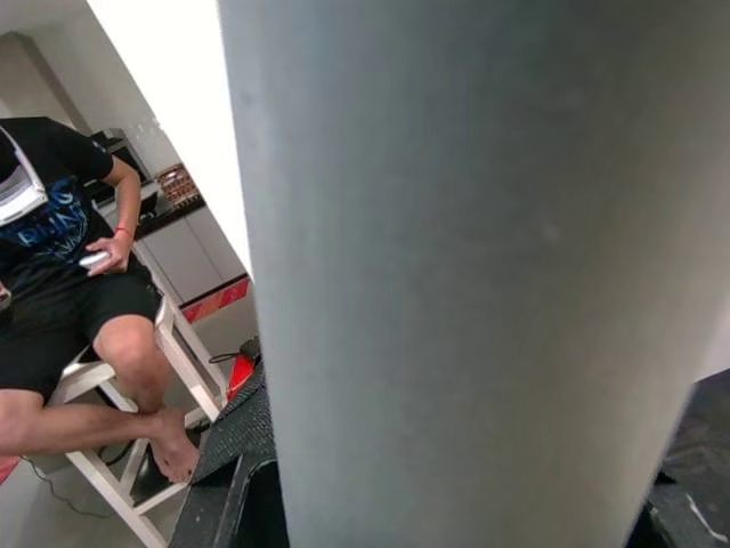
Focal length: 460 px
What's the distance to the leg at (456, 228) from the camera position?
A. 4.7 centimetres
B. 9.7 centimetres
A
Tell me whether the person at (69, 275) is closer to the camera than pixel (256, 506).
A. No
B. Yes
A
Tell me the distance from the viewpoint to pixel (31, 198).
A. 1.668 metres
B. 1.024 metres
B
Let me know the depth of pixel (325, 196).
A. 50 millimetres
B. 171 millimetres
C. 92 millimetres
A
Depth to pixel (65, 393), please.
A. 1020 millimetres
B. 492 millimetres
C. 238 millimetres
A
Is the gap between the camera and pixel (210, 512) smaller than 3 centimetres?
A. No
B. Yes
A
